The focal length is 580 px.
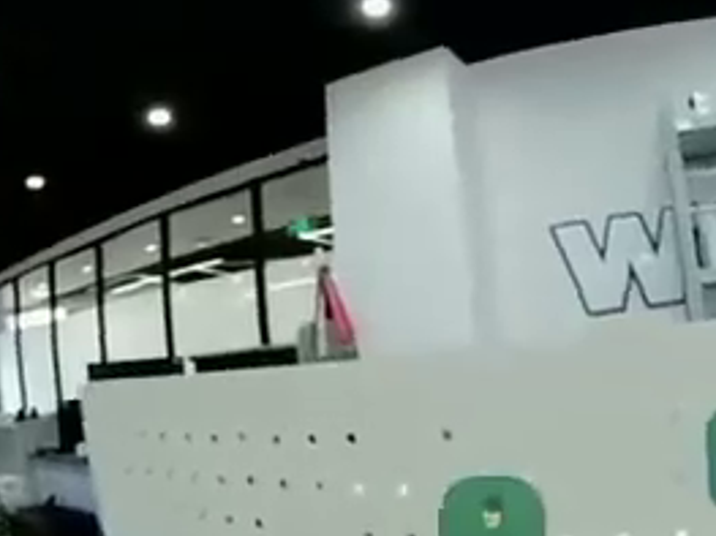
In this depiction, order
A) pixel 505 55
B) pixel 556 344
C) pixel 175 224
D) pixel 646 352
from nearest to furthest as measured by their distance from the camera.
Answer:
pixel 646 352
pixel 556 344
pixel 505 55
pixel 175 224

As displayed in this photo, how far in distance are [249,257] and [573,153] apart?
242.8 cm

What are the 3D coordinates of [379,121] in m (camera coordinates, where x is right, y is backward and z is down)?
(0.091, -2.864, -0.744)

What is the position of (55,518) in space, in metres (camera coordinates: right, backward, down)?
(-1.390, -2.103, 1.021)

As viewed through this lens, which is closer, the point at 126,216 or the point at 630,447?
the point at 630,447

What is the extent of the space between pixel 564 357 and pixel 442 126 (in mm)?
2574

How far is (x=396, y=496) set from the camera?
0.264 meters

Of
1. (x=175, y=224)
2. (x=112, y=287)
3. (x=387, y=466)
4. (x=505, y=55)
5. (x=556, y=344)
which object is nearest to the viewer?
(x=556, y=344)

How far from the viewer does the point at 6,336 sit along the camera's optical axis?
5.728m

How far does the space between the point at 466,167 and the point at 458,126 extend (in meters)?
0.206

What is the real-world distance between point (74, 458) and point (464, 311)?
1.946 metres

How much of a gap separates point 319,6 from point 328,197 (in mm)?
1292

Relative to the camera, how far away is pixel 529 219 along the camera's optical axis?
105.69 inches

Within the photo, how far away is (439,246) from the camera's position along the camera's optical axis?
8.590 feet

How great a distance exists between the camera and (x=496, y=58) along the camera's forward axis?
9.405ft

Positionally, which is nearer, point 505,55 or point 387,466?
point 387,466

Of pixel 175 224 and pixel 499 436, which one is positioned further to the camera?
pixel 175 224

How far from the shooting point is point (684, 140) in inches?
73.00

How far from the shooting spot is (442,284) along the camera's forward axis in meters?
2.594

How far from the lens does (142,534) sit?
376 mm

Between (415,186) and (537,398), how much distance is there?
2534mm

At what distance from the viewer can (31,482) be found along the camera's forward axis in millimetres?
2472

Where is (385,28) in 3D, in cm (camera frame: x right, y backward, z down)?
(9.9, -307.8, -135.8)
